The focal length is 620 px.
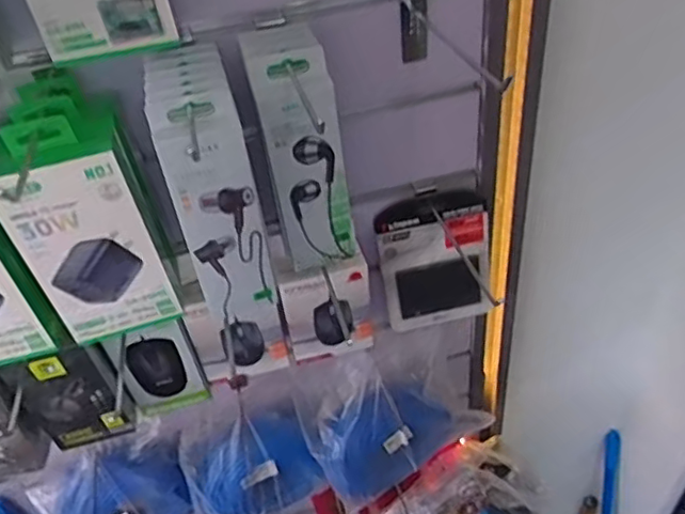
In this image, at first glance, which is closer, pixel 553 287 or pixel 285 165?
pixel 285 165

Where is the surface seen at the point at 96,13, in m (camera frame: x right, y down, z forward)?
(-0.171, -0.169, 0.450)

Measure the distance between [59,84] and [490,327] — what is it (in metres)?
0.607

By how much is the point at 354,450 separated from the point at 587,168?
20.77 inches

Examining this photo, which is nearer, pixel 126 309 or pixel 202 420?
pixel 126 309

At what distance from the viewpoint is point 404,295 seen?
734mm

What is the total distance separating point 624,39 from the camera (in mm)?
672

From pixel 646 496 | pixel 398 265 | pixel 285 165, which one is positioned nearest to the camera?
pixel 285 165

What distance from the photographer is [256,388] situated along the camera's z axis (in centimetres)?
80.1

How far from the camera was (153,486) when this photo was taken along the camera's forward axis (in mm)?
795

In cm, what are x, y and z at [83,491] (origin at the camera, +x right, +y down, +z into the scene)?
(-32.6, 29.6, 78.8)

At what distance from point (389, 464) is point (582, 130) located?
21.23 inches

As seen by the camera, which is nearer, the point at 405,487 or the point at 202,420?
the point at 202,420

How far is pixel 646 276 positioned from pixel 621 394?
350 mm

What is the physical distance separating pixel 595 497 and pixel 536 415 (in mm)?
242

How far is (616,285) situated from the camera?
1.046 meters

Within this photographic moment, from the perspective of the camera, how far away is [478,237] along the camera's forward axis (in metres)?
0.710

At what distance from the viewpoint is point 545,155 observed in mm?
963

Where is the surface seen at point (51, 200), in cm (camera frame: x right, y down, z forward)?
(-20.6, -3.9, 45.4)

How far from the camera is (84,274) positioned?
49.7 centimetres

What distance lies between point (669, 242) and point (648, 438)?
554 millimetres

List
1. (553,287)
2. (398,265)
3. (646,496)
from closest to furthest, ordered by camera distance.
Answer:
(398,265) < (553,287) < (646,496)

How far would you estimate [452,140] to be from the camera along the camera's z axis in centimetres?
64.8
